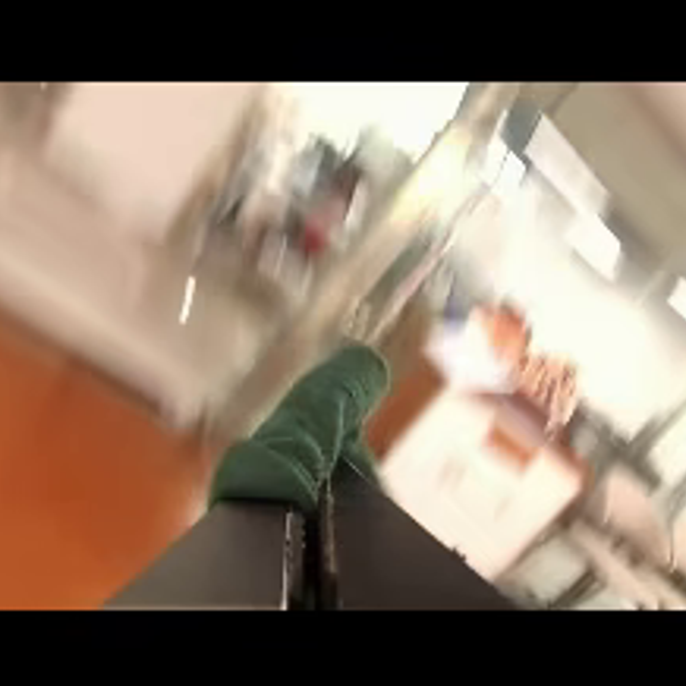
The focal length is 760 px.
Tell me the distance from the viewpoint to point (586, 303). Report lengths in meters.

3.070 meters

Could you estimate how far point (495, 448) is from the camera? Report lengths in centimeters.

249.0 centimeters

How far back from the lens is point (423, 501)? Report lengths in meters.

2.521 meters

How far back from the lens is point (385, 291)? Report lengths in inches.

110.4 inches

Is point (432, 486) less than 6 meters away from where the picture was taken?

yes

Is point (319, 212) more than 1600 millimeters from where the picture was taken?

yes

